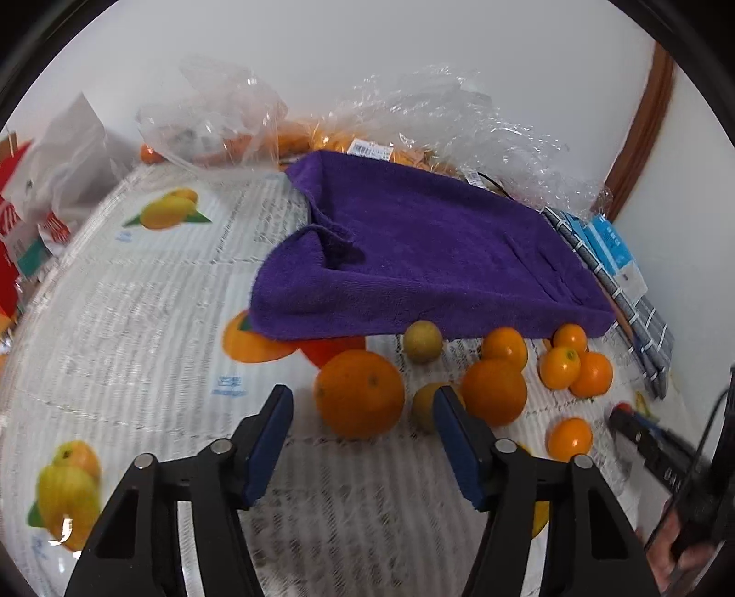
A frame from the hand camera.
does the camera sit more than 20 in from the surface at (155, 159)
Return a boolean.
False
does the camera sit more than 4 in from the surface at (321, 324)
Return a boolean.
True
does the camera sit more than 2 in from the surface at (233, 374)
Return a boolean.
True
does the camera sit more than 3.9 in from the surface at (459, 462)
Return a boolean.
False
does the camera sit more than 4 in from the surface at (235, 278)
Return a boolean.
True
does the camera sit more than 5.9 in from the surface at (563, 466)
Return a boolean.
False
